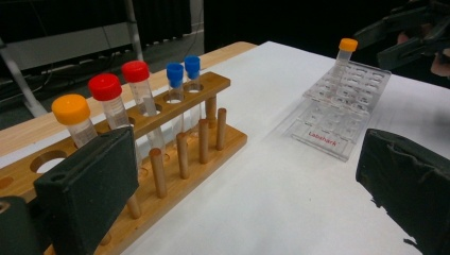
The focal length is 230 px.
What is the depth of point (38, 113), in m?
1.345
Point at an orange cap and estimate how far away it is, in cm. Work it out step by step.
Pixel: (70, 109)
Opposite edges: (65, 95), (76, 123)
Size in the image = sqrt((76 - 65)^2 + (123 - 95)^2) = 30 px
Physical size ≈ 2.1 cm
Distance = focal length * physical size / size in the image = 230 * 2.1 / 30 = 16.1 cm
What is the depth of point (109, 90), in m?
0.164
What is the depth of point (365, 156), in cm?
8.3
